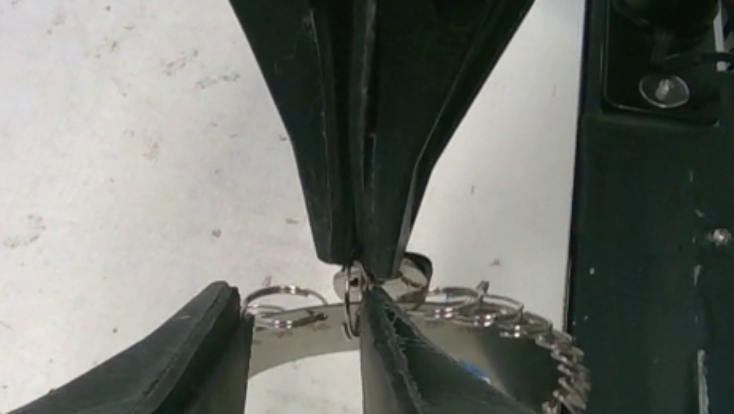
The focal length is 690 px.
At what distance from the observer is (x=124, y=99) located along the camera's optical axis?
17.50 inches

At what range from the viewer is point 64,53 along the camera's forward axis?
46.8cm

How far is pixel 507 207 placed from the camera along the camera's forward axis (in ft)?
1.320

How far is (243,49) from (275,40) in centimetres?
36.9

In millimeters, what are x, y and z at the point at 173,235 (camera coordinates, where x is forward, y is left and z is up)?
(386, 110, -16)

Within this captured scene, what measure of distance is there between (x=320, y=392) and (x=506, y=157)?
18.3 centimetres

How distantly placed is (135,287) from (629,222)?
27.8cm

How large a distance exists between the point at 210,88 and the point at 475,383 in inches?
15.43

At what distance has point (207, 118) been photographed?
0.436m

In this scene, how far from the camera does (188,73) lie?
458 millimetres

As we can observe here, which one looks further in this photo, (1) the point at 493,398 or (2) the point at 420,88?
(2) the point at 420,88

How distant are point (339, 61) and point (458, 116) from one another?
0.025 meters

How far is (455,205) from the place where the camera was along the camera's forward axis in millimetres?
402

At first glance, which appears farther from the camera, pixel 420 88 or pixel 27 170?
pixel 27 170

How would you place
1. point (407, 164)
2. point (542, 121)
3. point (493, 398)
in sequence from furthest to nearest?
point (542, 121) > point (407, 164) > point (493, 398)

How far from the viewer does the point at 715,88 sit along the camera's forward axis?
45.2cm

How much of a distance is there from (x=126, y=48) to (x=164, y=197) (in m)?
0.135

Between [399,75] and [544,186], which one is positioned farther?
[544,186]

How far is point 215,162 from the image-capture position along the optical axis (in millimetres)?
416

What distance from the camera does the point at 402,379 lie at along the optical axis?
3.58 inches

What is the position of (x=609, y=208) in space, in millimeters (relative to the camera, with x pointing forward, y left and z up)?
(402, -138, -1)

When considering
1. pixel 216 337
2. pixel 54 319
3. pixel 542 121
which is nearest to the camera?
pixel 216 337

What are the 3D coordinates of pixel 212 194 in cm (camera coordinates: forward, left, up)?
(40.3, 9.2, 0.7)
